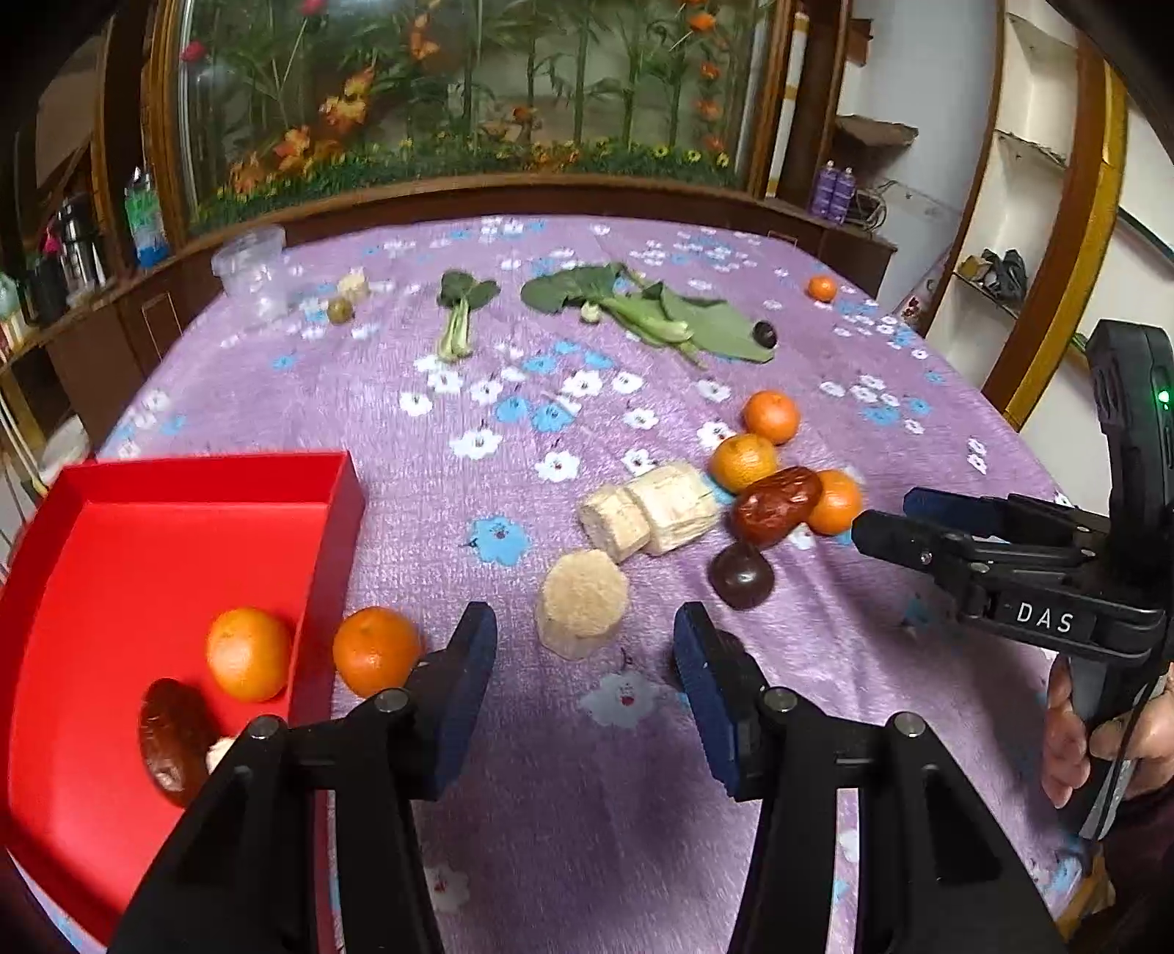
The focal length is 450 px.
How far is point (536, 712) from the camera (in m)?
0.14
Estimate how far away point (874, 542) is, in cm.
15.4
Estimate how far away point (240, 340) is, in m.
0.31
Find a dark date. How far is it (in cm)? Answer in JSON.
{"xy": [764, 514], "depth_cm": 18.4}
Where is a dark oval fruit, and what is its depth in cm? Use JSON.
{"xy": [739, 571], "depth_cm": 17.0}
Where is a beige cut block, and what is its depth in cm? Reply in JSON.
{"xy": [613, 521], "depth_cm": 17.3}
